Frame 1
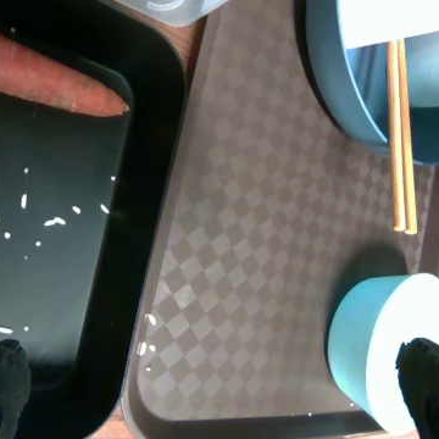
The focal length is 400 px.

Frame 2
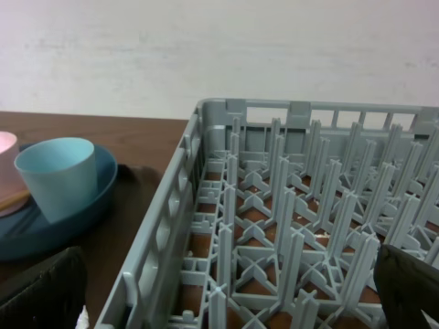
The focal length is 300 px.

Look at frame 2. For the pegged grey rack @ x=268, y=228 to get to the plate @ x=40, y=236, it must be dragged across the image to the left.
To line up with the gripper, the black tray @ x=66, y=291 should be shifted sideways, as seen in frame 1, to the right.
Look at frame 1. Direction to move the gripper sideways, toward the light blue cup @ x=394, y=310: right.
